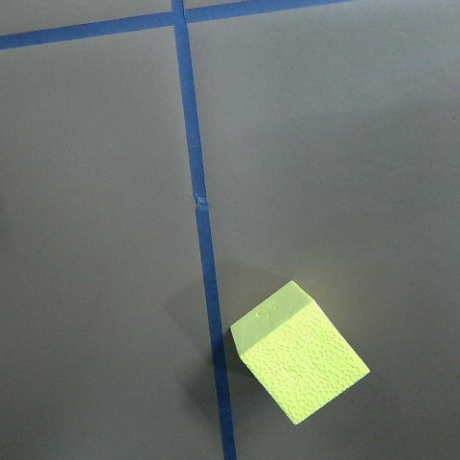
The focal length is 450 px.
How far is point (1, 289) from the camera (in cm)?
34.3
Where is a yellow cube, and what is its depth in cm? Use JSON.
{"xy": [300, 352], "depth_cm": 27.9}
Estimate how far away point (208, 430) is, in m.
0.350
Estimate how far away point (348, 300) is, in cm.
33.7
